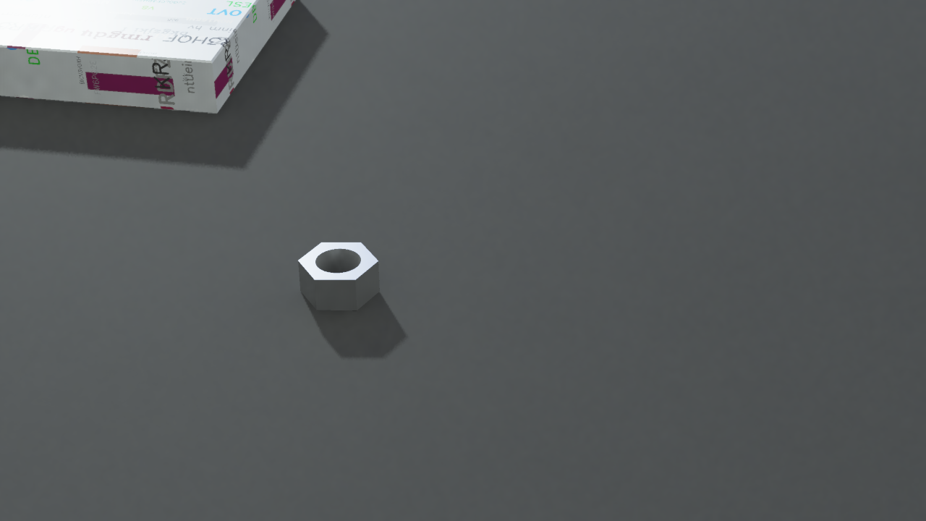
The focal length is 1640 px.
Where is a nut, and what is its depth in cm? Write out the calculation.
Pixel: (338, 276)
Edges: (299, 276), (378, 276)
Apparent span = 378 - 299 = 79 px
True span ~ 2.9 cm
Depth = focal length * true span / apparent span = 1640 * 2.9 / 79 = 60.2 cm
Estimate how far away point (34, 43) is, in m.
0.735
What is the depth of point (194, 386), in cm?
56.0
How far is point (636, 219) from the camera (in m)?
0.651
